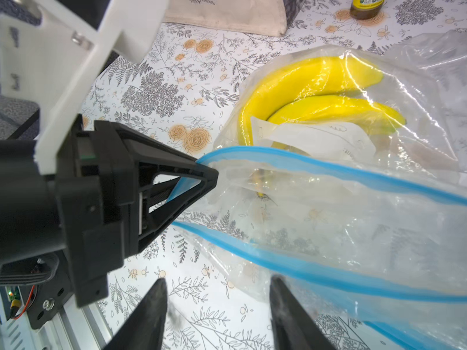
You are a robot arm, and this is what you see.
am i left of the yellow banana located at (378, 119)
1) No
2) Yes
2)
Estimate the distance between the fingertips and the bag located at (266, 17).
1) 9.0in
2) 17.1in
2)
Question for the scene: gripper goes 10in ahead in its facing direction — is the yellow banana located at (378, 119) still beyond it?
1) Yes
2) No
2)
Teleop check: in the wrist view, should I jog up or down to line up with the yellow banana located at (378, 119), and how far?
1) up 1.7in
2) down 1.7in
1)
